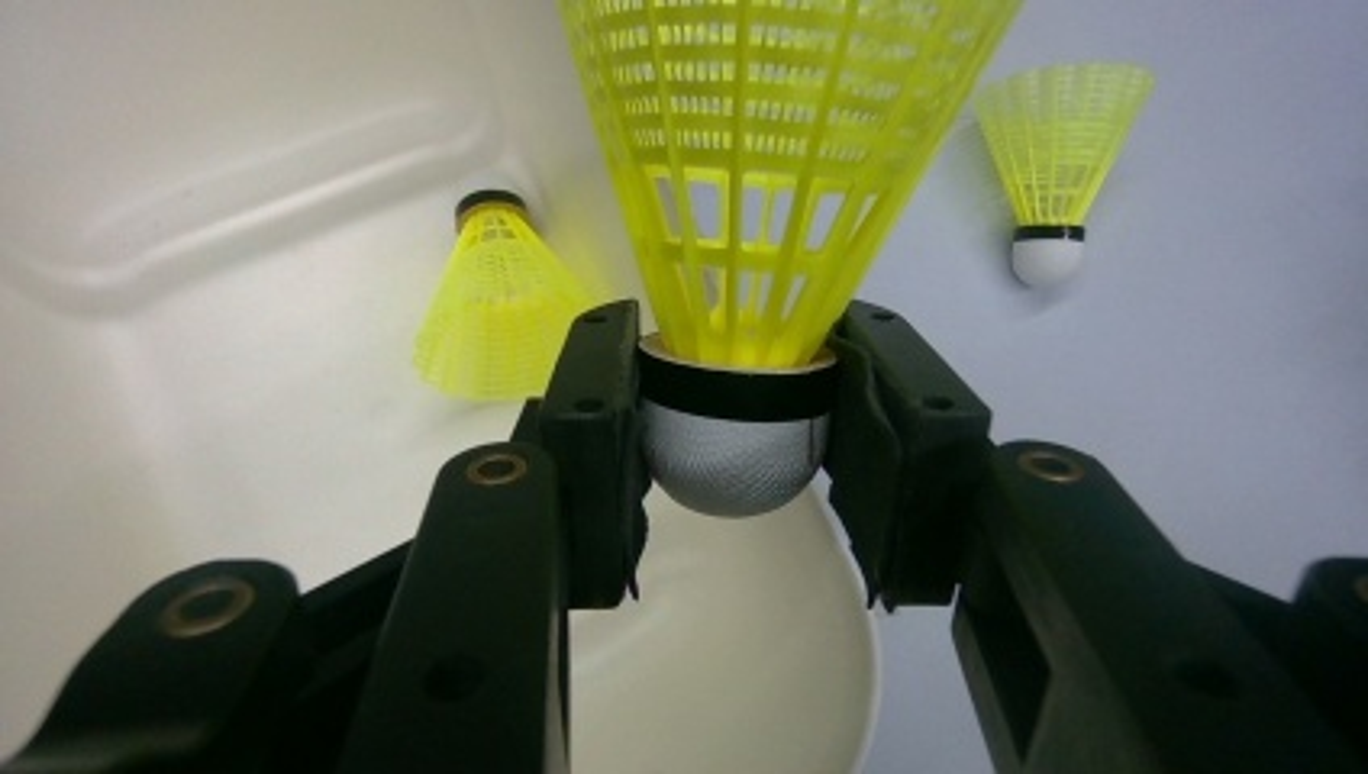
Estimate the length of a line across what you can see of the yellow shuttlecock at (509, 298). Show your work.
True size ≈ 6.3 cm
Endpoints: (478, 398), (532, 229)
Apparent size = √((532 - 478)² + (398 - 229)²) = 177 px
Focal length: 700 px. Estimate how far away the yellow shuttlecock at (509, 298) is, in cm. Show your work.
Distance = focal length · true size / apparent size = 700 · 6.3 / 177 = 24.9 cm
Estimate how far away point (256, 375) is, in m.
0.250
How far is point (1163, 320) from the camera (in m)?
0.300
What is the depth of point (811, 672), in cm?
25.3
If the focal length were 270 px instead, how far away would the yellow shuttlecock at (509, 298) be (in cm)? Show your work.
Distance = focal length · true size / apparent size = 270 · 6.3 / 177 = 9.6 cm
